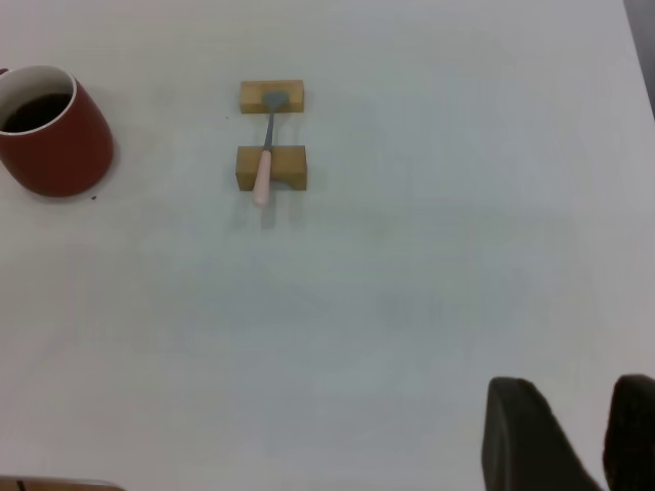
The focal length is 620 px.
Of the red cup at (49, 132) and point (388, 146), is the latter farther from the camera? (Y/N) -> Y
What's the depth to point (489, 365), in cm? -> About 47.4 centimetres.
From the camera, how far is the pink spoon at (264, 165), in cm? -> Roughly 53.1 centimetres.
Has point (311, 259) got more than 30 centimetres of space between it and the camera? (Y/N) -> Y
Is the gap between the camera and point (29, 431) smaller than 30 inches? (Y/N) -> Y
